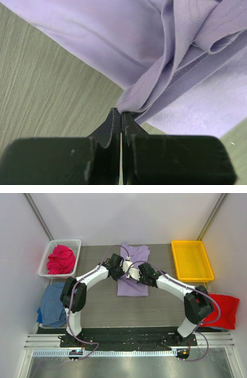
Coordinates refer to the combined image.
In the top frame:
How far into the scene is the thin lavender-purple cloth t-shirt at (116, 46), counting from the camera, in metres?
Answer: Looks like 0.181 m.
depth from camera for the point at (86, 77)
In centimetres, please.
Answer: Its depth is about 21.4 cm.
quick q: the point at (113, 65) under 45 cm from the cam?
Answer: yes
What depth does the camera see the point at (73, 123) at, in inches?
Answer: It's about 9.6 in away.
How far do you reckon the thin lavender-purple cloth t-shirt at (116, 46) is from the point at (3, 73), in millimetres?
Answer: I get 196 mm.
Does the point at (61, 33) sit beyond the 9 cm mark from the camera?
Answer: yes
